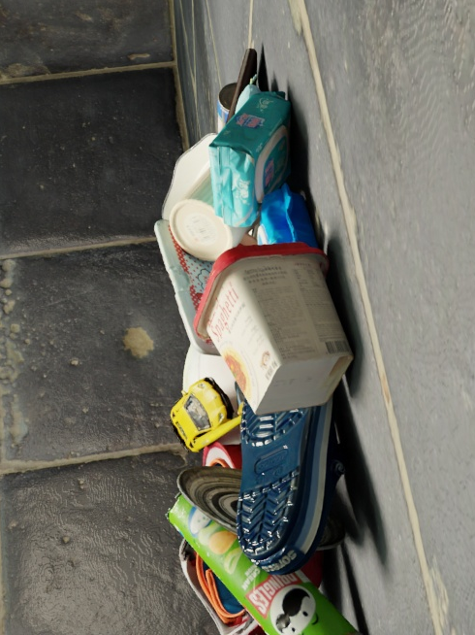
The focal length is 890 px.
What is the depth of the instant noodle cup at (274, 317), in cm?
79.2
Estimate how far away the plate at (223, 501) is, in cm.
89.9
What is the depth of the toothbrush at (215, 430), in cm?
100.2
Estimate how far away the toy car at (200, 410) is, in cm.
110.6
